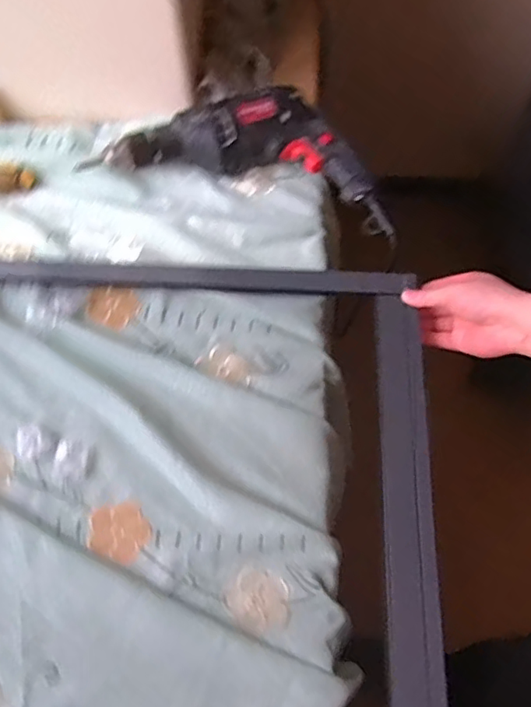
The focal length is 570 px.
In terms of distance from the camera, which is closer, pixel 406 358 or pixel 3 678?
pixel 3 678

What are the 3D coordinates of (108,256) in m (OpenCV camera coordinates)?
(-0.182, -0.112, 0.666)

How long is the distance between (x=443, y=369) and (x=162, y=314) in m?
0.360

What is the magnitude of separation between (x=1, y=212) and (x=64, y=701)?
0.538 metres

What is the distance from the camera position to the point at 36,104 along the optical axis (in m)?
0.728

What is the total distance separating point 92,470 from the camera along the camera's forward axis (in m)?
0.572

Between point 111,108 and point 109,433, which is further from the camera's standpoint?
point 111,108

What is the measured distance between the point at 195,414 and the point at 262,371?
0.086 m

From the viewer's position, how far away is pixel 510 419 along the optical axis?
28.39 inches

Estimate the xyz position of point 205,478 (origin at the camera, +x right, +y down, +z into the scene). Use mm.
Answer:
(-59, 125, 561)

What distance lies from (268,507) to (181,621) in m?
0.131

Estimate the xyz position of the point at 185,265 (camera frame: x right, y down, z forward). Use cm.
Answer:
(-9.1, -10.0, 65.9)

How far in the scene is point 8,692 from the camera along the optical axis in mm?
487

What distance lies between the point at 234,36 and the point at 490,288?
0.493 m

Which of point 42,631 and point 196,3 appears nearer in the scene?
point 42,631

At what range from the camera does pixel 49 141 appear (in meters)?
0.726

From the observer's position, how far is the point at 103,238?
676mm

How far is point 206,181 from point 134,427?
1.038 ft

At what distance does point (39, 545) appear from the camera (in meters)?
0.538

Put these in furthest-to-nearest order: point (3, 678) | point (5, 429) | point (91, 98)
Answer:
1. point (91, 98)
2. point (5, 429)
3. point (3, 678)

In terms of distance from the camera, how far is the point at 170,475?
0.568m

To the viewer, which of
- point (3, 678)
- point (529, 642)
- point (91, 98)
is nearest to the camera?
point (3, 678)

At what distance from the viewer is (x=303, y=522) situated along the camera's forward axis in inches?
21.40
